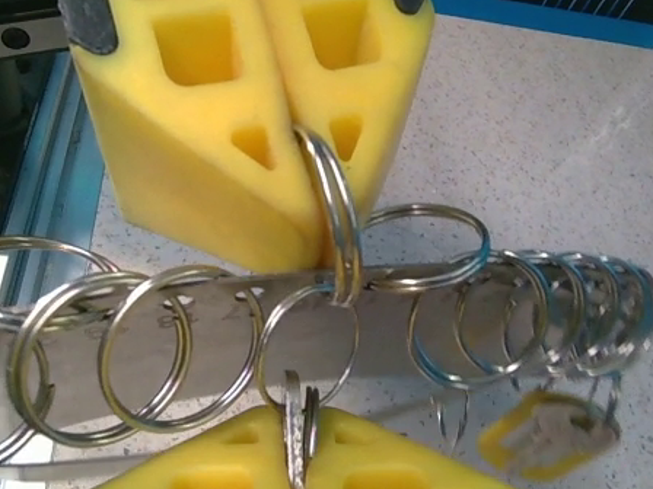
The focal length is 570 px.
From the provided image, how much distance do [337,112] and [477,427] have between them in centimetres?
30.9

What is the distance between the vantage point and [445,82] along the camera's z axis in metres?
0.55

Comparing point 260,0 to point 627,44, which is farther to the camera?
point 627,44

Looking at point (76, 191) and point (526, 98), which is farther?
point (526, 98)

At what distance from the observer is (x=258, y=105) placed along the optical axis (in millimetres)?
72

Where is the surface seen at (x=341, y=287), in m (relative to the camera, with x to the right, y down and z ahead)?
(0.002, 0.006, 0.077)

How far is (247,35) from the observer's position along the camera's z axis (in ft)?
0.24

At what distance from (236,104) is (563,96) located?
0.59m

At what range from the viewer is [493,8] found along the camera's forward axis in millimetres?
677

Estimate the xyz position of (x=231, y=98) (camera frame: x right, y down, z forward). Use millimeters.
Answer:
(-12, -19, 71)

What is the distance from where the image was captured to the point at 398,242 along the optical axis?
415 mm

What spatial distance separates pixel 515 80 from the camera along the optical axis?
22.84 inches

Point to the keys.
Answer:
[544,432]

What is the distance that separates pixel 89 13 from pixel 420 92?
0.49 metres

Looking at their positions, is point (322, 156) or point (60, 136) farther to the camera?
point (60, 136)

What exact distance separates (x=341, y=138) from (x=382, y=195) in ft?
1.20

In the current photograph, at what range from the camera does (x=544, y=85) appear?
58.9 cm

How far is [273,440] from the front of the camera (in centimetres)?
8.0
